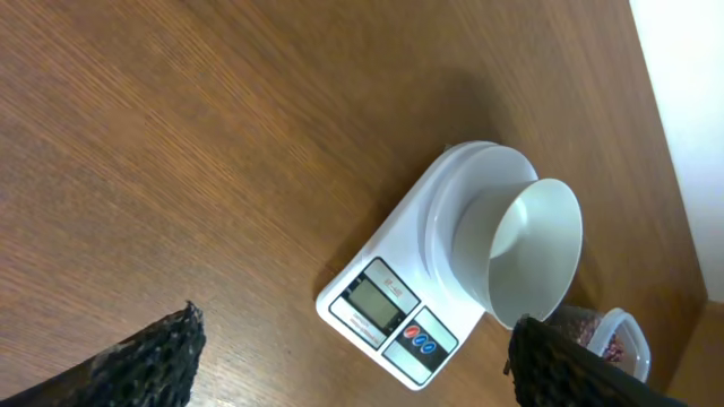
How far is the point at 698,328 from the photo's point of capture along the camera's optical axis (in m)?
0.814

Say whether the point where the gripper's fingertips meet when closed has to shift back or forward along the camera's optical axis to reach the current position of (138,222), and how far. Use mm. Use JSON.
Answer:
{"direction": "forward", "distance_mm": 116}

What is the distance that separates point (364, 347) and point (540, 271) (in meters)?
0.168

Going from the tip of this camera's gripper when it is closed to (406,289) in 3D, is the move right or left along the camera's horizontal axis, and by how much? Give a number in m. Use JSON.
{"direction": "right", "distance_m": 0.037}

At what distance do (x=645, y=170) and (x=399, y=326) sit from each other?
0.493 meters

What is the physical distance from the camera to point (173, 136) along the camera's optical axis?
0.702 ft

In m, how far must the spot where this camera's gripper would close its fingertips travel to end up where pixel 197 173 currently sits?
0.172

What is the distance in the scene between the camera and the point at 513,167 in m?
0.319

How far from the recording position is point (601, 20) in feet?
1.407

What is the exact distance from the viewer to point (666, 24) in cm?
44.7

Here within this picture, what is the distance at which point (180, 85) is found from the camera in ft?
0.696

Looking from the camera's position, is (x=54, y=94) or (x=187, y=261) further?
(x=187, y=261)

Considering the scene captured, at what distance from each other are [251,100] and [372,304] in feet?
0.573

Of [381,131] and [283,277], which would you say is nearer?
[283,277]

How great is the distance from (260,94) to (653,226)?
0.670m

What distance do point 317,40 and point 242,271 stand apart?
166 millimetres

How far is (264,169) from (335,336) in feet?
0.484

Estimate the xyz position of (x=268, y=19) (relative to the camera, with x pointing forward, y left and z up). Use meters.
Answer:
(0.232, 0.060, 0.117)

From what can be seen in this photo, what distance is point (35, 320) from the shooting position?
0.194 meters

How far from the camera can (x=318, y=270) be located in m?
0.280

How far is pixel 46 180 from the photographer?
187mm

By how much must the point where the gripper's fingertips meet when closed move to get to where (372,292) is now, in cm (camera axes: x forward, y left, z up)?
(19.1, -0.9, -3.5)

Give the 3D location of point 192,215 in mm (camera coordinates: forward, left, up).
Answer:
(227, 105, -7)

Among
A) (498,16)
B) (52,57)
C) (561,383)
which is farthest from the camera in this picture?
(498,16)

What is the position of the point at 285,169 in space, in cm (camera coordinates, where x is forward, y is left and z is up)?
(25.4, 5.3, 2.5)

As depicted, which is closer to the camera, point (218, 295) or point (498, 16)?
point (218, 295)

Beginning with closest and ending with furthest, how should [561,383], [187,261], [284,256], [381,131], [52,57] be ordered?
1. [561,383]
2. [52,57]
3. [187,261]
4. [284,256]
5. [381,131]
